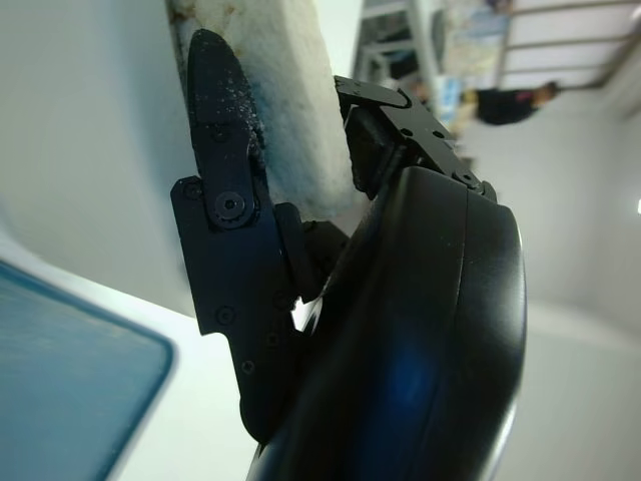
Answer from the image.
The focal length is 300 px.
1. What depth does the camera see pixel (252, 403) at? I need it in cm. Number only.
7.0
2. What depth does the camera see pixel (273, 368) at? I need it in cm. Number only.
7.1
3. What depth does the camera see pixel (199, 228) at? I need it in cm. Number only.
7.5
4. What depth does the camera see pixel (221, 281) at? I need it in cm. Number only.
7.4
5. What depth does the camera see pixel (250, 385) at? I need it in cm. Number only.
7.1
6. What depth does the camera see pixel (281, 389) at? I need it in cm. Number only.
7.1
